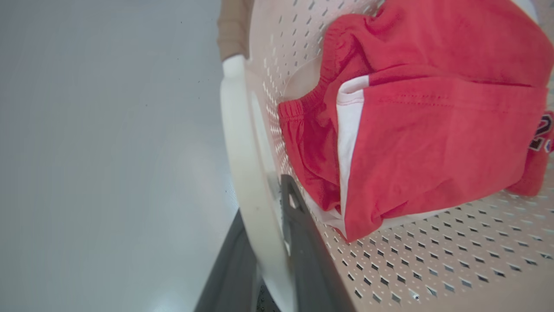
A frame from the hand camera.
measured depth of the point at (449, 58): 156 mm.
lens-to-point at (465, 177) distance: 155 mm.
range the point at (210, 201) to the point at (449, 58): 406 mm.
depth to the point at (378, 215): 173 mm.
